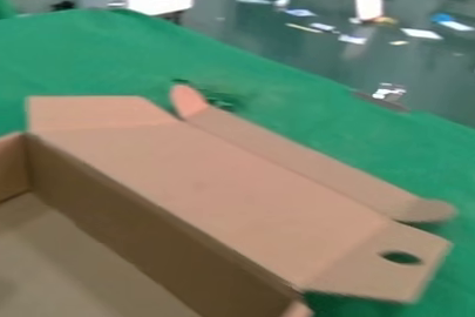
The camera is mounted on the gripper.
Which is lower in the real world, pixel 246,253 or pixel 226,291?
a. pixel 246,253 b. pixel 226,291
b. pixel 226,291
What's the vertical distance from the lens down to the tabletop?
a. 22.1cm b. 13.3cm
a. 22.1cm
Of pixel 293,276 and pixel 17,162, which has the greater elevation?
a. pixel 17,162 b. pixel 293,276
b. pixel 293,276
